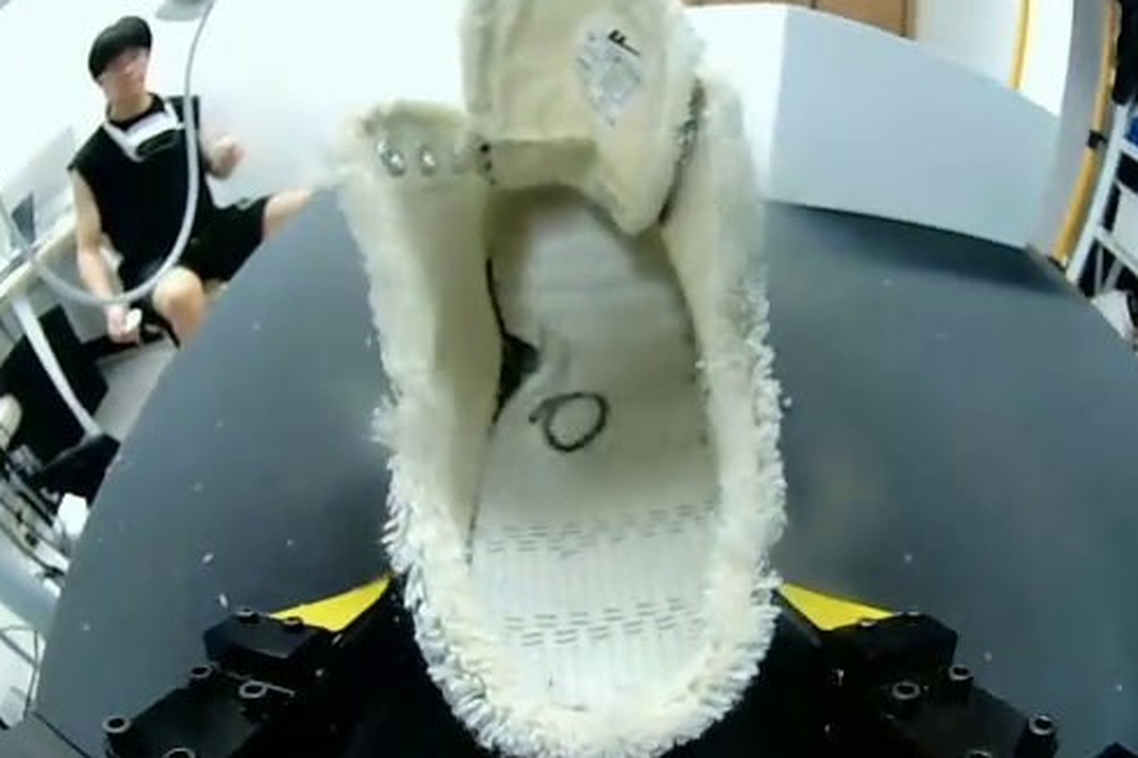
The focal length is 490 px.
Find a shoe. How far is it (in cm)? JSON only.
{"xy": [654, 483], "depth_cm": 12.5}
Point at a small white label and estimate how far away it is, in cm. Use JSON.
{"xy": [613, 66], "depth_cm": 11.8}
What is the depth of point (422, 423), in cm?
8.6
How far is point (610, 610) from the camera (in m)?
0.102
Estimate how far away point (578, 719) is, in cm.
6.1
